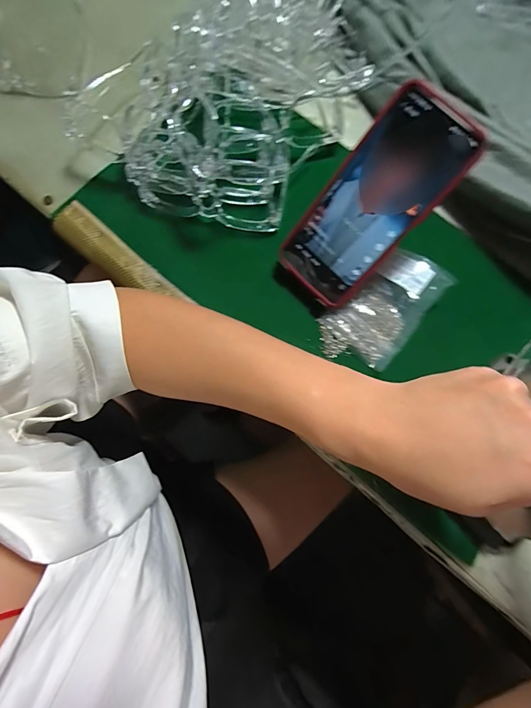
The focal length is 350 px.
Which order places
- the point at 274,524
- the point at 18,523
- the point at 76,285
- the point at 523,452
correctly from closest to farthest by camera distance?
the point at 523,452 < the point at 18,523 < the point at 76,285 < the point at 274,524

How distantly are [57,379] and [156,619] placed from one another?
157 mm

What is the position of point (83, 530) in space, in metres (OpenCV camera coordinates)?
(-0.101, 0.098, 0.195)

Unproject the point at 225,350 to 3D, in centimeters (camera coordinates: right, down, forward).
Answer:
(-2.6, -0.3, 22.8)

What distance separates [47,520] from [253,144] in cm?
35.0

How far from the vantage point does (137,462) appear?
298 millimetres

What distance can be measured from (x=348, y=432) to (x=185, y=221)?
10.94 inches

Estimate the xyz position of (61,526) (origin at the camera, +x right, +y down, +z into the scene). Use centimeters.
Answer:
(-10.8, 9.2, 18.7)

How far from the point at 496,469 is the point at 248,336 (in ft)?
0.51

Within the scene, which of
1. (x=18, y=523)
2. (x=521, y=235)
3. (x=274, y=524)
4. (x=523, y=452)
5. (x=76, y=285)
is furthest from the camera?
(x=274, y=524)

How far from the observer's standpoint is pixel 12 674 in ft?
0.51

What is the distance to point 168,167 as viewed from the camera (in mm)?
345

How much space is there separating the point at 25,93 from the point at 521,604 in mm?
702

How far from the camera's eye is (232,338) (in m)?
0.23

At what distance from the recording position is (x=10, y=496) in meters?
0.18

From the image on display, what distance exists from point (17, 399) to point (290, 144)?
0.34 metres

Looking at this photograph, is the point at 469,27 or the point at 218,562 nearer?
the point at 469,27

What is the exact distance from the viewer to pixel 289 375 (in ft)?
0.72

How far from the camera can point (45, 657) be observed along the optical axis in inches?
6.60

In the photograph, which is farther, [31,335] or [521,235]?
[521,235]

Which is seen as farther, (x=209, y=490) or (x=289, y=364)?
(x=209, y=490)

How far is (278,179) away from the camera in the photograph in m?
0.36

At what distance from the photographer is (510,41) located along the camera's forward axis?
44.4cm
